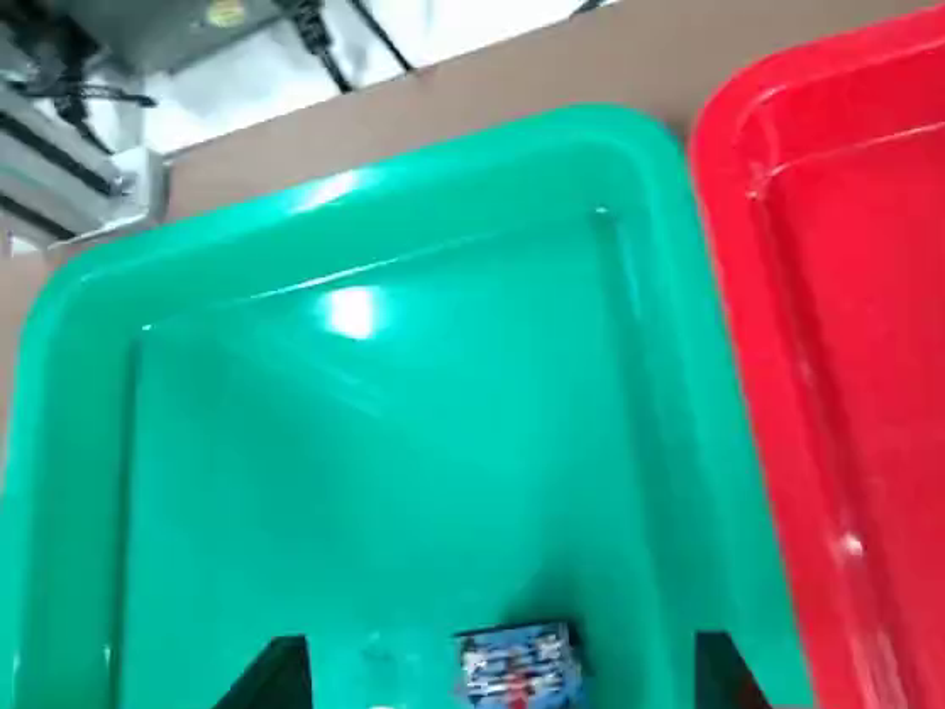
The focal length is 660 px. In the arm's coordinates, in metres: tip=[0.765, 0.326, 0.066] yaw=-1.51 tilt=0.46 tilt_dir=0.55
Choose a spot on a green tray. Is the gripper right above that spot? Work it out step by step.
Green tray: pixel (403, 401)
Going straight down, the gripper lands at: (538, 633)
Offset right in the picture ≈ -0.057 m
Offset up in the picture ≈ 0.080 m
Picture right, in the arm's axes = (cos(yaw), sin(yaw)) = (cos(-1.51), sin(-1.51)) = (0.061, -0.998)
Picture up, in the arm's axes = (-sin(yaw), cos(yaw)) = (0.998, 0.061)
Move = offset right * picture right + offset up * picture up = -0.057 * (0.061, -0.998) + 0.080 * (0.998, 0.061) = (0.076, 0.062) m
Target = tip + move = (0.765, 0.326) + (0.076, 0.062) = (0.841, 0.388) m
Distance to move = sqrt(0.076^2 + 0.062^2) = 0.098 m
Lined up (within 0.02 m)? 0.098 >= 0.02, so no
